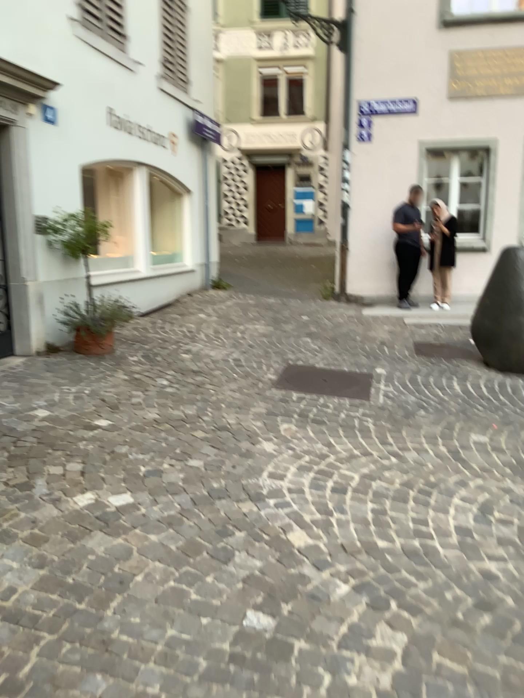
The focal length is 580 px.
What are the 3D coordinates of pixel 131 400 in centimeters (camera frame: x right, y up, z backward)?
(-98, -40, -426)

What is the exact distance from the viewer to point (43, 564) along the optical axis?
7.39 ft

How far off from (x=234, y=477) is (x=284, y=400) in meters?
1.47

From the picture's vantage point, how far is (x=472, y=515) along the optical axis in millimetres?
3023

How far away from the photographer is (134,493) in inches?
112

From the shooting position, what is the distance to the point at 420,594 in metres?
2.32

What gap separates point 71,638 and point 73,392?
264 centimetres

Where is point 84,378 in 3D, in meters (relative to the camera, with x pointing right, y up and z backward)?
(-1.46, -0.26, -4.72)

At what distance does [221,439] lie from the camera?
3.68 m

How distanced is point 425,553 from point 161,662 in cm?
133

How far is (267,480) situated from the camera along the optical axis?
316 centimetres

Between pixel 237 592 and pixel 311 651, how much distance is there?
1.25 feet

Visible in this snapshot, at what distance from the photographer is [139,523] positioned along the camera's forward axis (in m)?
2.59

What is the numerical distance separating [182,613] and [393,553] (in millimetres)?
1016

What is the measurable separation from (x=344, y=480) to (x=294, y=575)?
3.23 feet

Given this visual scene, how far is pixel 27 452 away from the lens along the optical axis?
321cm

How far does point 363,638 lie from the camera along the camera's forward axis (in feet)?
6.66

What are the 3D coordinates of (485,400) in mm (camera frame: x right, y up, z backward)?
(1895, -459, -4906)
